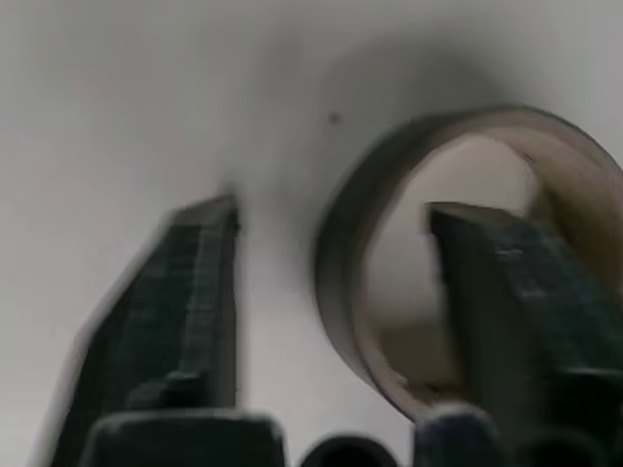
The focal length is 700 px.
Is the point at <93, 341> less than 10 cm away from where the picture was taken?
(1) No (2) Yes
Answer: 2
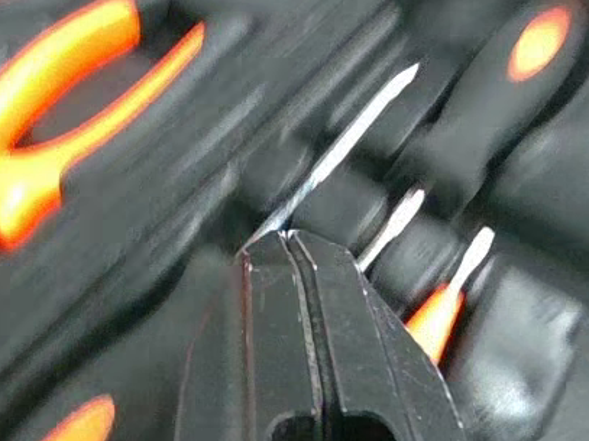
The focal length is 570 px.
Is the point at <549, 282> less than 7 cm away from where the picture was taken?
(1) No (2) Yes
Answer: 1
